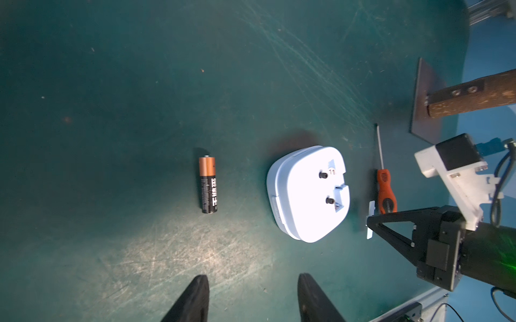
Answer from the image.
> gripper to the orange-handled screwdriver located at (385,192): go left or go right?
right
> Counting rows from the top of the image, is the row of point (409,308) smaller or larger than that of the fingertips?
larger
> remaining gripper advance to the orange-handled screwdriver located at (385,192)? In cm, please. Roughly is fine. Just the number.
19
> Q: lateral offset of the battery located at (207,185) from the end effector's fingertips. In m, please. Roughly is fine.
left by 0.04
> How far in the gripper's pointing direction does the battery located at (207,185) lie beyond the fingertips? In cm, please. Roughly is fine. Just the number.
8
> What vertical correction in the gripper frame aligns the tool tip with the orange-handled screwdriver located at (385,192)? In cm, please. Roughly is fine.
down by 7
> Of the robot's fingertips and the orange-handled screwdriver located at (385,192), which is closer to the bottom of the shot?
the robot's fingertips
